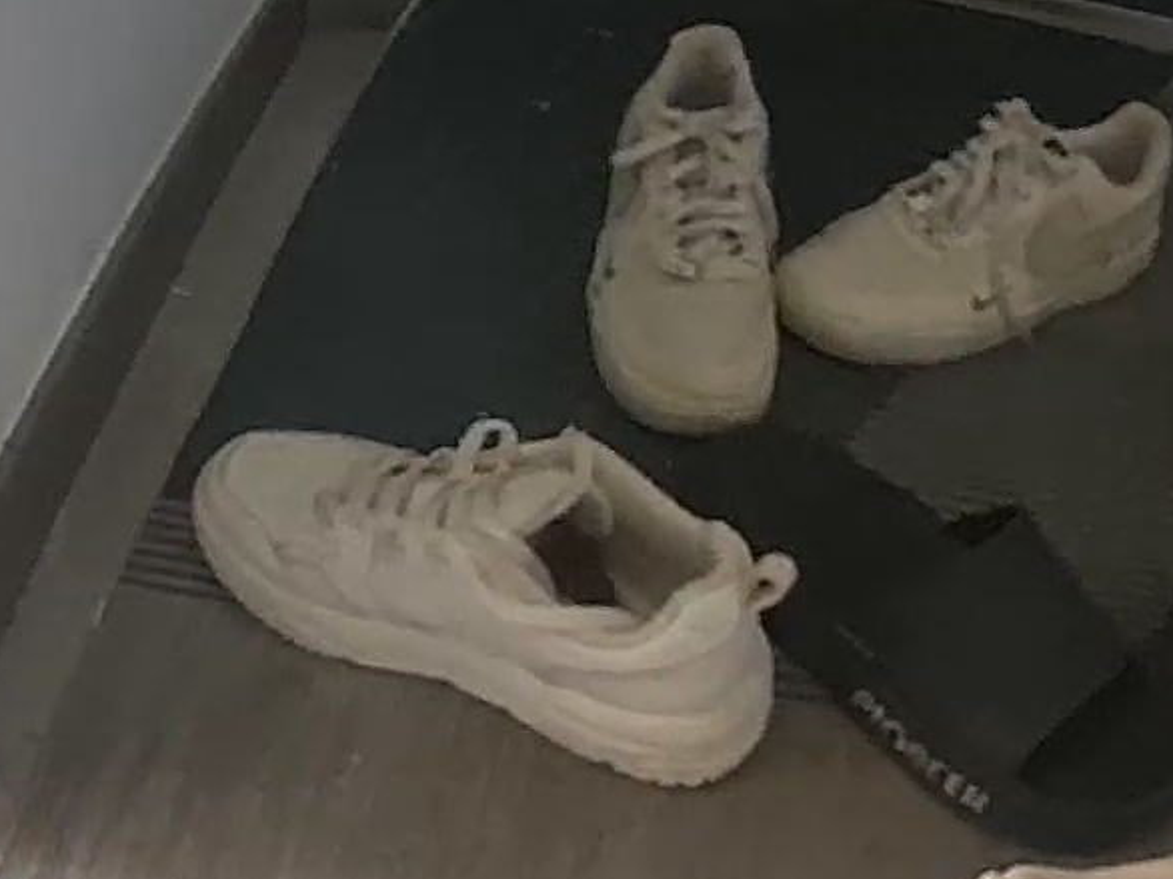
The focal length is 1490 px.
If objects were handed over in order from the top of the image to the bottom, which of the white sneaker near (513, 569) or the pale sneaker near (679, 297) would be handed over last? The white sneaker
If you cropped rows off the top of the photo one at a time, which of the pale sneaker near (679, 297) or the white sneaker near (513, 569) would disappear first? The pale sneaker
